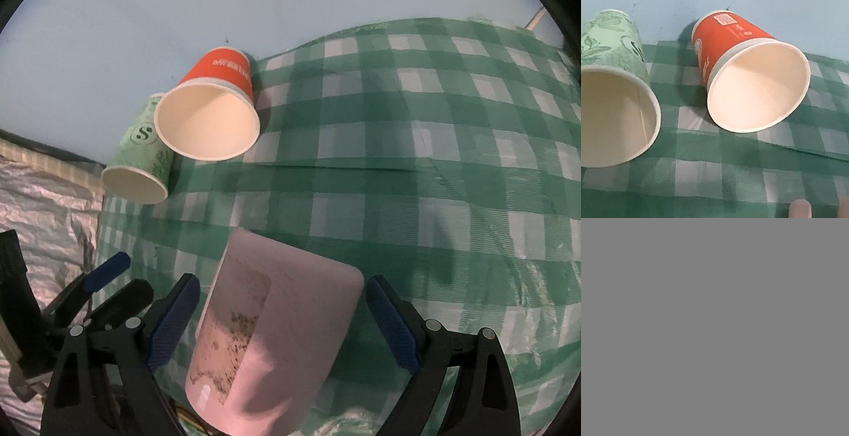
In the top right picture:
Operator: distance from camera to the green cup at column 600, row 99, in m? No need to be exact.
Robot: 0.19 m
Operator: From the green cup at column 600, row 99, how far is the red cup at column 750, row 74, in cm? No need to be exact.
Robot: 13 cm
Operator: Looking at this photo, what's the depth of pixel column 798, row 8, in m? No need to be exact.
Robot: 0.28 m
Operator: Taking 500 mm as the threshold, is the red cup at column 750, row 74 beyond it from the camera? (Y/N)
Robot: N
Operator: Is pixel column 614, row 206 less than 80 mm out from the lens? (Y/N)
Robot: N
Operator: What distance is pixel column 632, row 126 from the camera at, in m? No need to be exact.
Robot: 0.18 m
